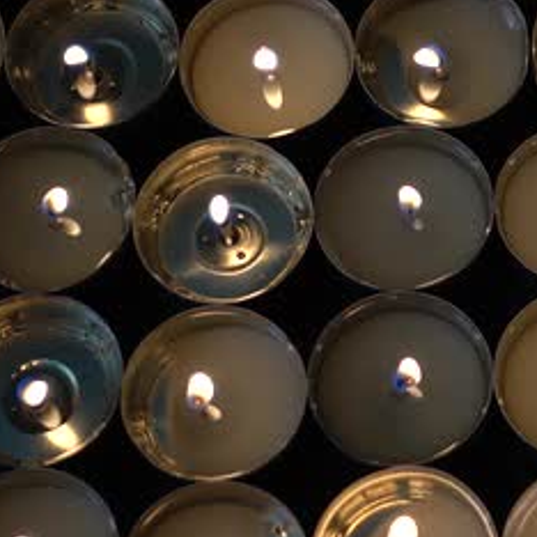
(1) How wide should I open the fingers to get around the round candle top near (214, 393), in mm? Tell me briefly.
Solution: The round candle top near (214, 393) is roughly 39 mm across.
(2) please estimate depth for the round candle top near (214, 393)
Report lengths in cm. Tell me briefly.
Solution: The depth of the round candle top near (214, 393) is 38.4 cm.
